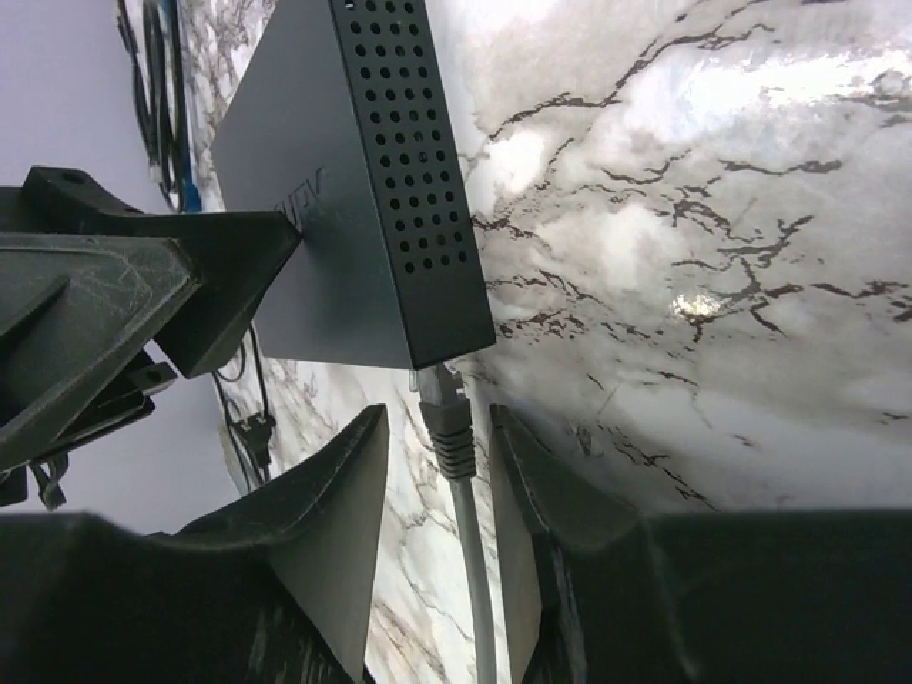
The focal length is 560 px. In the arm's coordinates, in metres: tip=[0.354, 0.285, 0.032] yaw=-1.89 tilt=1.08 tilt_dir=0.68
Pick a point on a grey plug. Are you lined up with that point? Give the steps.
Grey plug: at (448, 422)
Where the gripper would land, going straight down: (437, 418)
Offset right in the image ≈ 0.006 m
Offset up in the image ≈ 0.001 m
Image right, in the arm's axes = (cos(yaw), sin(yaw)) = (cos(-1.89), sin(-1.89)) = (-0.314, -0.949)
Image up, in the arm's axes = (-sin(yaw), cos(yaw)) = (0.949, -0.314)
Move = offset right × image right + offset up × image up = 0.006 × (-0.314, -0.949) + 0.001 × (0.949, -0.314) = (-0.001, -0.006) m
Target = tip + move = (0.354, 0.285) + (-0.001, -0.006) = (0.353, 0.279) m
Distance to move = √((-0.001)² + (-0.006)²) = 0.006 m
Lined up (within 0.02 m)? 0.006 < 0.02, so yes
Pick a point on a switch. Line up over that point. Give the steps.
Switch: at (337, 184)
Where the gripper would land, going straight down: (437, 418)
Offset right in the image ≈ -0.027 m
Offset up in the image ≈ 0.059 m
Image right, in the arm's axes = (cos(yaw), sin(yaw)) = (cos(-1.89), sin(-1.89)) = (-0.314, -0.949)
Image up, in the arm's axes = (-sin(yaw), cos(yaw)) = (0.949, -0.314)
Move = offset right × image right + offset up × image up = -0.027 × (-0.314, -0.949) + 0.059 × (0.949, -0.314) = (0.064, 0.007) m
Target = tip + move = (0.354, 0.285) + (0.064, 0.007) = (0.418, 0.292) m
Distance to move = √(0.064² + 0.007²) = 0.064 m
Lined up before moving (within 0.02 m)? 0.064 ≥ 0.02, so no
